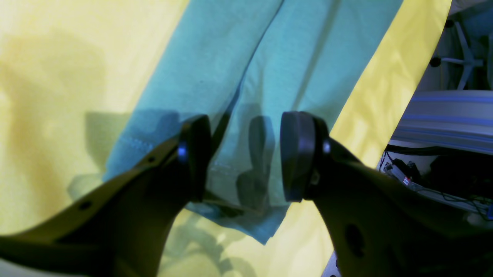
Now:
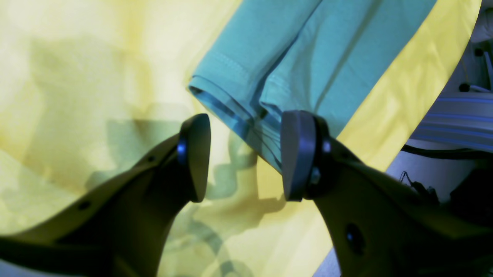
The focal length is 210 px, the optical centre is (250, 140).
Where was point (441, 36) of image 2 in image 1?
[406, 43]
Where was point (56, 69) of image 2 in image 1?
out of view
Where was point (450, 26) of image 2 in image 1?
[415, 30]
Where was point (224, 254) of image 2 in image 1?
out of view
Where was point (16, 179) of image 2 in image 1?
out of view
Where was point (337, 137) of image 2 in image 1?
hidden
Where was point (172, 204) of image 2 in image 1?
on the gripper
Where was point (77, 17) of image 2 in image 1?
out of view
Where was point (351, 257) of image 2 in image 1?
on the gripper
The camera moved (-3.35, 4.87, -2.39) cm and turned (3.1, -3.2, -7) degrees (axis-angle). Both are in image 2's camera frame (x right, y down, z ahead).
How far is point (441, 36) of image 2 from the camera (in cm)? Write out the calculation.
Match in image 1: (406, 43)
Lens distortion: small
Corrected for the turn = (406, 43) rotated by (-3.1, 3.2, 7) degrees = (432, 73)
Disparity in y = 73 - 36 = 37 px
Pixels from centre = 73 - 140 = -67 px
Depth = (focal length * move down - pixels from centre * move ahead) / disparity = (210 * 4.87 - (-67) * (-2.39)) / 37 = (1022.7 - 160.13) / 37 = 862.57 / 37 = 23.3 cm
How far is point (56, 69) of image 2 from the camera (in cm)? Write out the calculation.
Match in image 1: out of view, so can't triangulate
Depth by eye: about 12.0 cm
